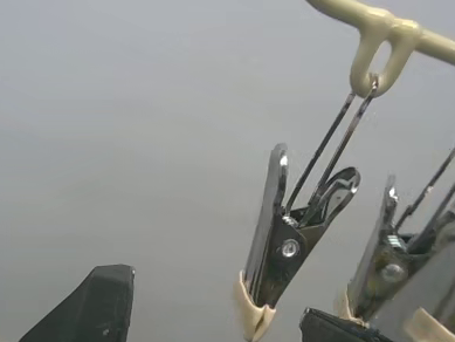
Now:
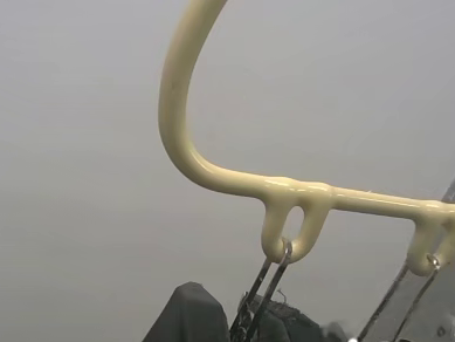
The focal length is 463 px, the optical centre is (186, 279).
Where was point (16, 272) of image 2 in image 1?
[46, 212]
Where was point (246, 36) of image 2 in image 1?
out of view
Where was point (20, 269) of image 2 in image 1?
[49, 210]
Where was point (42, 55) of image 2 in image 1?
out of view
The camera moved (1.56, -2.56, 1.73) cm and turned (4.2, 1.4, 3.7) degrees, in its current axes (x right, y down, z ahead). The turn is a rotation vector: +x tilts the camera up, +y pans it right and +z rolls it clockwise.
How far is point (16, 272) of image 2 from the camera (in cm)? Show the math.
Same point in image 1: (46, 212)
Lens distortion: small
Corrected for the turn = (46, 212) rotated by (-4.2, -1.4, -3.7) degrees = (32, 255)
Disparity in y = 255 - 272 = -17 px
Pixels from centre = 255 - 279 = -24 px
Depth = (focal length * move down - pixels from centre * move ahead) / disparity = (463 * (-2.56) - (-24) * 1.73) / (-17) = (-1185.28 - (-41.52)) / (-17) = -1143.76 / (-17) = 67.3 cm
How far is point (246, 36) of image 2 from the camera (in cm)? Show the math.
Same point in image 1: out of view, so can't triangulate
Depth by eye: about 55.1 cm
